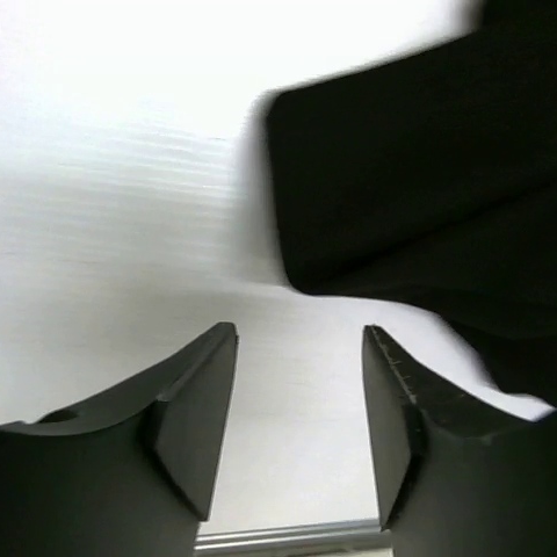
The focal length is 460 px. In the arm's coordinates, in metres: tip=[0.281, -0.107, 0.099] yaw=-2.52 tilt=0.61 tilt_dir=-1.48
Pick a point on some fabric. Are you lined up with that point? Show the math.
Fabric: at (493, 179)
Where the gripper would land if lowered straight down: (245, 256)
Error right in the picture ≈ 0.122 m
Error up in the picture ≈ 0.035 m
Picture right, in the arm's axes = (cos(yaw), sin(yaw)) = (cos(-2.52), sin(-2.52)) = (-0.813, -0.582)
Picture up, in the arm's axes = (-sin(yaw), cos(yaw)) = (0.582, -0.813)
Move = error right × picture right + error up × picture up = 0.122 × (-0.813, -0.582) + 0.035 × (0.582, -0.813) = (-0.079, -0.099) m
Target = tip + move = (0.281, -0.107) + (-0.079, -0.099) = (0.202, -0.206) m
Length of the move = √((-0.079)² + (-0.099)²) = 0.127 m
Lined up (within 0.02 m)? 0.127 ≥ 0.02, so no
